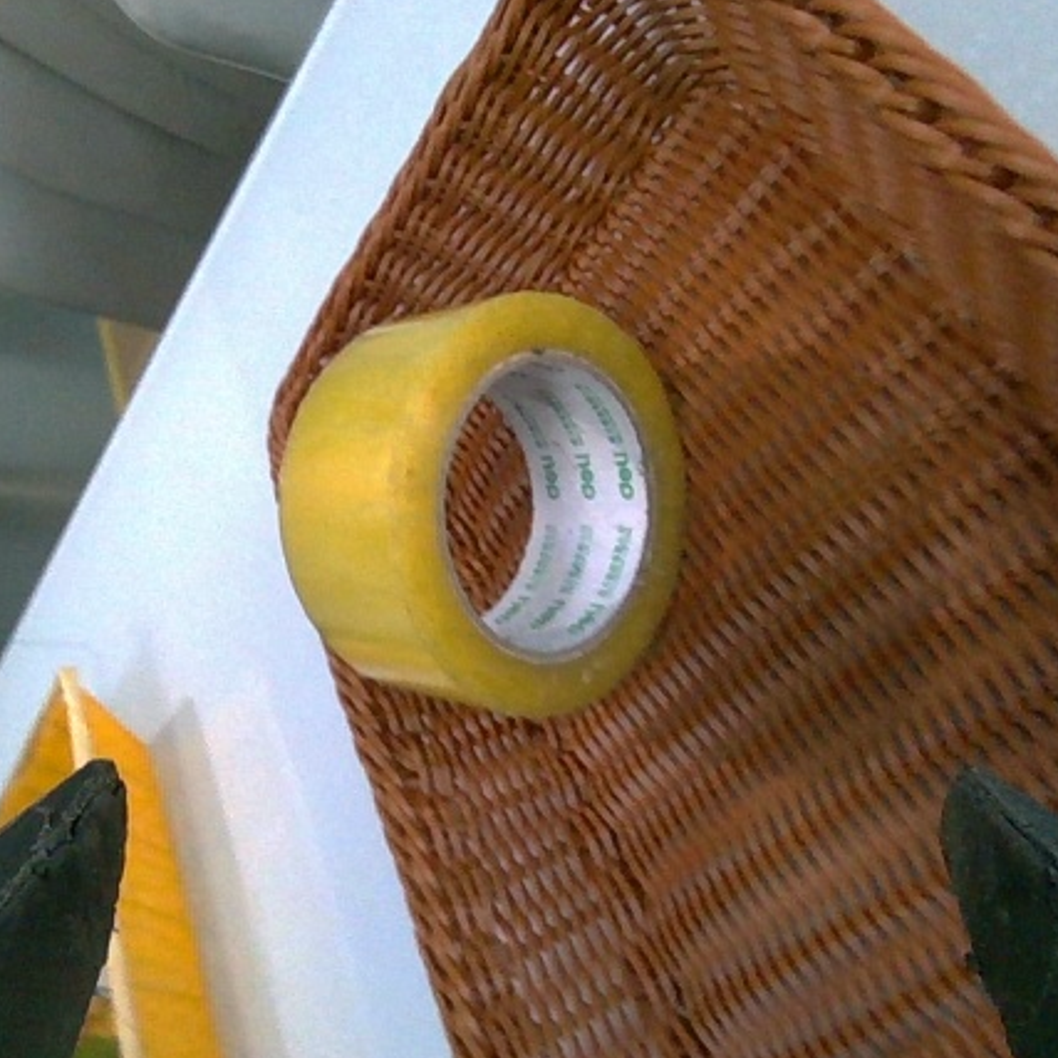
**Do you know how wide the tape is in centimetres? Round it.**
12

**what is distance between the tape seen at (578, 392) and the basket seen at (957, 392)
In centimetres, please. Round it.**
10

**Which is further into the scene, the tape or the basket seen at (957, 392)?**
tape

